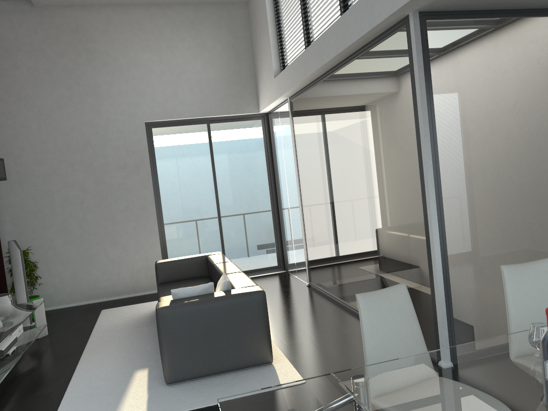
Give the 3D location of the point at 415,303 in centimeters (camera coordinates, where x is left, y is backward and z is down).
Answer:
(-119, -398, 82)

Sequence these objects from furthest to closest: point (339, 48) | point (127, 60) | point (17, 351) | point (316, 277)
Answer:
point (127, 60) > point (316, 277) > point (17, 351) > point (339, 48)

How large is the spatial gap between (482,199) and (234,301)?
215cm

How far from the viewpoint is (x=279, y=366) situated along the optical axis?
13.2ft

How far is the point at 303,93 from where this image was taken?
608cm

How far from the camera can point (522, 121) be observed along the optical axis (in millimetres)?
3764

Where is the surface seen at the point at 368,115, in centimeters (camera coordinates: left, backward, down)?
(-88, -440, -83)

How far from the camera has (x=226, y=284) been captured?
4.19 meters

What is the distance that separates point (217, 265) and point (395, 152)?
254cm

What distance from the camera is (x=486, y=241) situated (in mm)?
3710

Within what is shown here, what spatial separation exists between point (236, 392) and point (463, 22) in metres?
3.31

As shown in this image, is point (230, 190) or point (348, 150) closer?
point (348, 150)

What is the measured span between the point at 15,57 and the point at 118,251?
322cm

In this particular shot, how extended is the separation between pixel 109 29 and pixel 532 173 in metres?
6.23

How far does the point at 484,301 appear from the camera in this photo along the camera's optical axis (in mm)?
3723

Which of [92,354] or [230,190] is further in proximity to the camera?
[230,190]

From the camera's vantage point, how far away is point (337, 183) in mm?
5321

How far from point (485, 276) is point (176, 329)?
8.19 feet

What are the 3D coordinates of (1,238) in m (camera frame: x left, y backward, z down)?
(4.00, -6.97, 0.49)

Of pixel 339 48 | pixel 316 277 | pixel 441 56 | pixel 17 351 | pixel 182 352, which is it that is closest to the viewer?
pixel 441 56

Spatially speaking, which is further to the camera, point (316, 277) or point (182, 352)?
point (316, 277)

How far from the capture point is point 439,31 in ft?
11.7

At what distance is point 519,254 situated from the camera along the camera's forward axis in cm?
379
